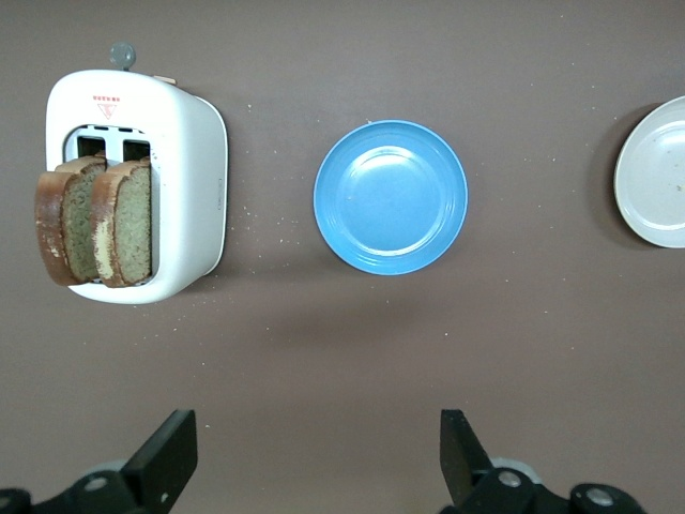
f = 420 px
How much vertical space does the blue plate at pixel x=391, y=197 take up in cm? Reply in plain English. As it sits, the blue plate at pixel x=391, y=197 is 2.2 cm tall.
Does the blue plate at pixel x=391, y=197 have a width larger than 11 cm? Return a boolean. true
